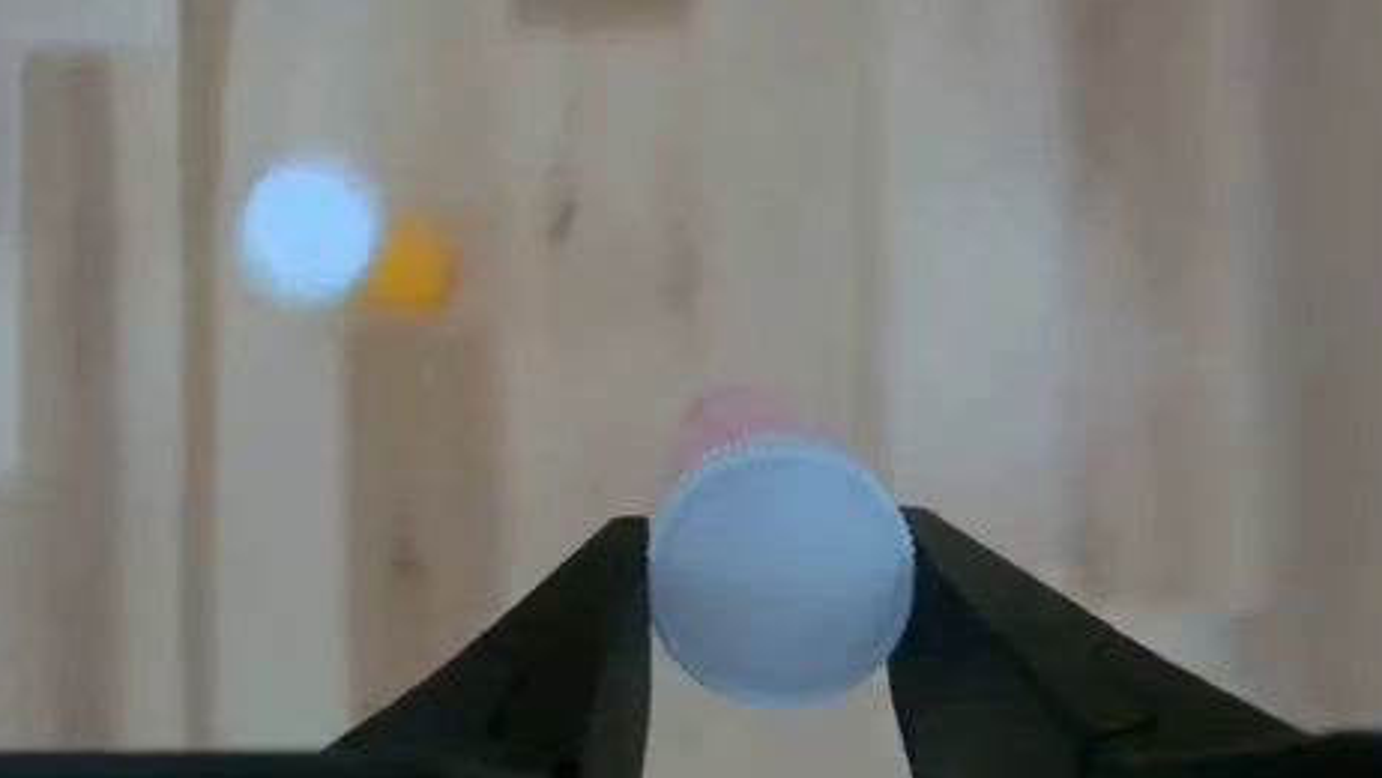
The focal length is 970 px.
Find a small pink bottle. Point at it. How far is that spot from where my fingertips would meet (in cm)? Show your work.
Where the fingertips would meet: at (762, 559), depth ≈ 10.9 cm
Small pink bottle: at (776, 567), depth ≈ 9.2 cm
Forward = object depth − fingertip depth = 9.2 − 10.9 = -1.7 cm
Right of the fingertips ≈ 0.0 cm
Down from the fingertips ≈ -0.2 cm
Straight-line distance = √(forward² + right² + down²) = √((-1.7)² + 0.0² + (-0.2)²) = 1.7 cm
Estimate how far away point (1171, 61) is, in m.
0.231
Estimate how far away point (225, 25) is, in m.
0.247
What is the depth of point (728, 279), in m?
0.236
